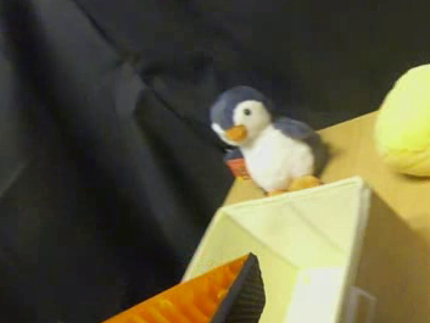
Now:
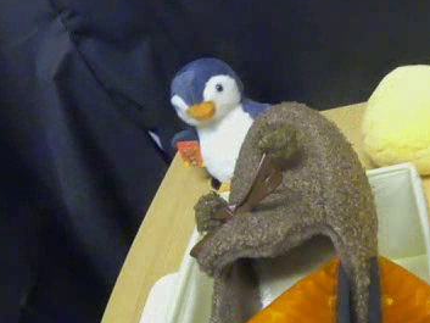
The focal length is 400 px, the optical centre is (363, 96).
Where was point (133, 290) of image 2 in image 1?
hidden
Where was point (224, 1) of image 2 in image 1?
[260, 27]
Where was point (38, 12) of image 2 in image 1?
[108, 61]
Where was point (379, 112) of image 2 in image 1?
[385, 118]
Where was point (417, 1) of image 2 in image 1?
out of view
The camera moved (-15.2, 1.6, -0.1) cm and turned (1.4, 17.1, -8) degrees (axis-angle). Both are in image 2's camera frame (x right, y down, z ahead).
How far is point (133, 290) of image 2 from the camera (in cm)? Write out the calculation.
In image 1: hidden, so can't triangulate
Depth by eye ≈ 44.7 cm
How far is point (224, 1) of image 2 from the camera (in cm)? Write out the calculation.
In image 1: (260, 27)
Lens distortion: too large to triangulate
Depth by eye ≈ 71.6 cm
